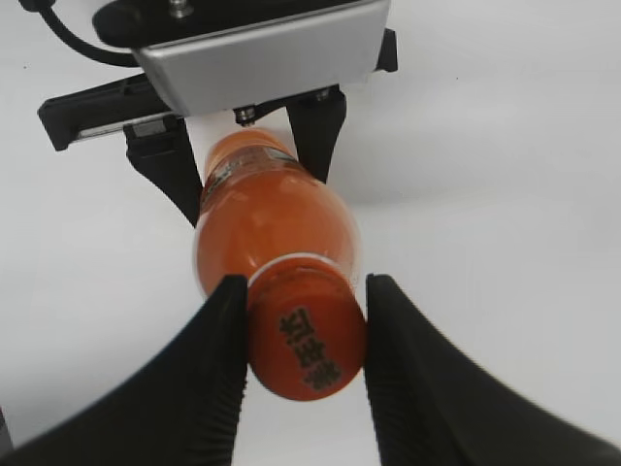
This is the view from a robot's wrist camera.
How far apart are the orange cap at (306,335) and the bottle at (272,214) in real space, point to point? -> Approximately 1.8 inches
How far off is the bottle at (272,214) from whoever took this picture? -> Approximately 5.5 inches
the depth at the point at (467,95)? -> Approximately 14.3 inches
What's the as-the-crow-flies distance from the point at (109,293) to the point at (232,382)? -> Approximately 10.9 inches
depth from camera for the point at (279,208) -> Approximately 5.6 inches
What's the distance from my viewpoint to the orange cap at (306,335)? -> Approximately 4.1 inches
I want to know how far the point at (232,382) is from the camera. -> Approximately 3.7 inches
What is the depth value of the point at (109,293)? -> Approximately 13.3 inches
